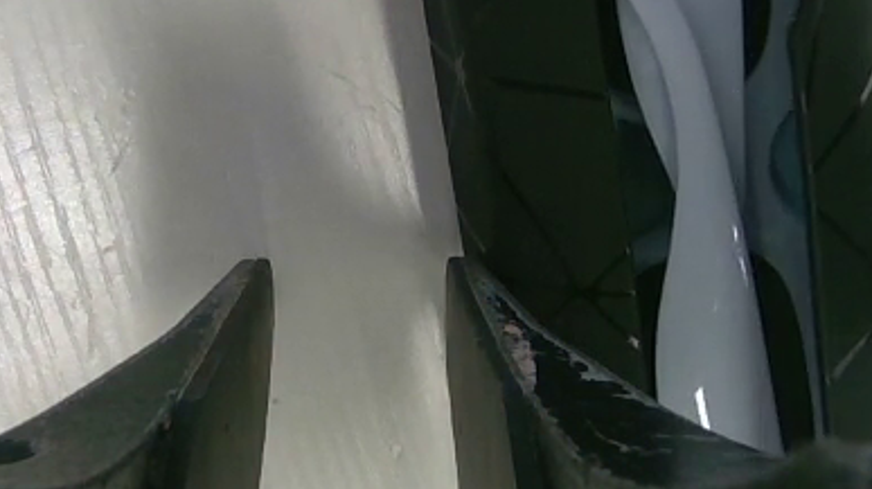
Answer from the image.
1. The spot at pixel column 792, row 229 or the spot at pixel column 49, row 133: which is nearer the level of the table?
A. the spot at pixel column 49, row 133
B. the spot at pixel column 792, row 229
A
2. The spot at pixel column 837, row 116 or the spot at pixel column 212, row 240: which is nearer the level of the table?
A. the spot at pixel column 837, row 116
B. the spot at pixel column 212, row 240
B
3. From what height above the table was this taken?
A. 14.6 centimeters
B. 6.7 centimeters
A
